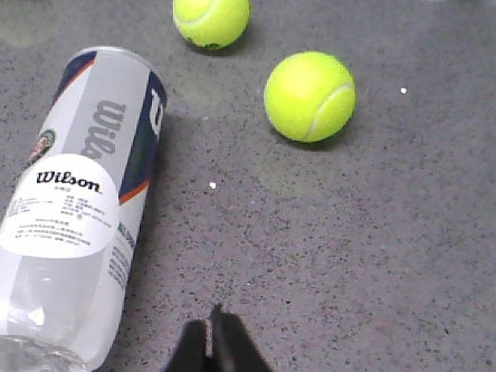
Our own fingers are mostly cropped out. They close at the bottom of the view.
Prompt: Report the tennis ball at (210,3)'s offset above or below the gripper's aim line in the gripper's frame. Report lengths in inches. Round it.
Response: Up: 3 inches.

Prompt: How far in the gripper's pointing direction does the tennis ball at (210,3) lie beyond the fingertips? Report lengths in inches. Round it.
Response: Approximately 15 inches.

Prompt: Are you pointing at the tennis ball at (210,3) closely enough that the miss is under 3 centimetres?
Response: Nope.

